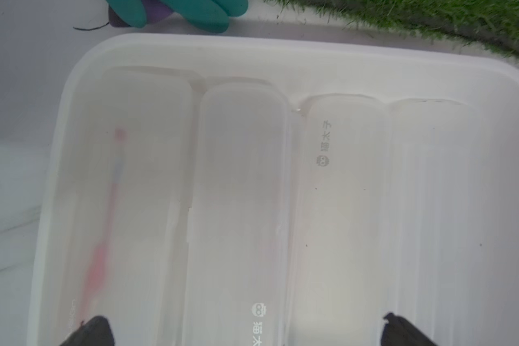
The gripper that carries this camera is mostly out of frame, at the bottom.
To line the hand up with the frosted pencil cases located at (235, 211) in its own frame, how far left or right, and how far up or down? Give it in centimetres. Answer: Left by 1.3 centimetres / down by 3.1 centimetres
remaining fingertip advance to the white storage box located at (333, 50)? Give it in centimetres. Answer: 15.6 centimetres
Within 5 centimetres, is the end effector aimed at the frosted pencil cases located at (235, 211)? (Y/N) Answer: Y
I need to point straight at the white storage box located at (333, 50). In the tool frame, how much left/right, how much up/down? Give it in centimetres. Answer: Right by 5.9 centimetres / up by 7.4 centimetres
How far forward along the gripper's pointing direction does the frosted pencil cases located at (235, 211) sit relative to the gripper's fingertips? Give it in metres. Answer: 0.118 metres
